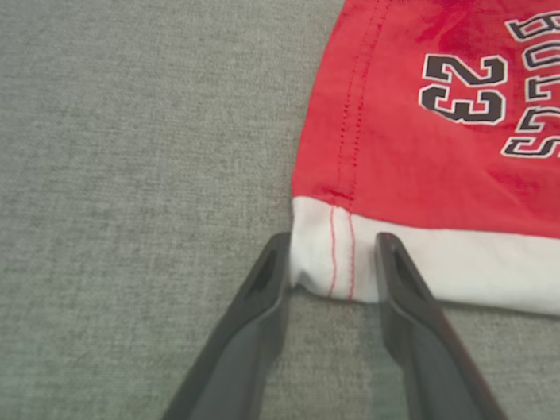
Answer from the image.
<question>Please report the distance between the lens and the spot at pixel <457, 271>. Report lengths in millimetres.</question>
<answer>101</answer>
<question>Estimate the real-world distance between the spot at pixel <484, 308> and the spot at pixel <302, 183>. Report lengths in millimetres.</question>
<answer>61</answer>
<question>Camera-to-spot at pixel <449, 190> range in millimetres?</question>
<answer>114</answer>
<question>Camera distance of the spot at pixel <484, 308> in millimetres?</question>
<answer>98</answer>
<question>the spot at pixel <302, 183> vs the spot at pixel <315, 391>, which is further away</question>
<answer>spot at pixel <302, 183></answer>
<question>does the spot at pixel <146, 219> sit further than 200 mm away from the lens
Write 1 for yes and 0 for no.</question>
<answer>0</answer>
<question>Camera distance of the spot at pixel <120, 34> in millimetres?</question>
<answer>147</answer>
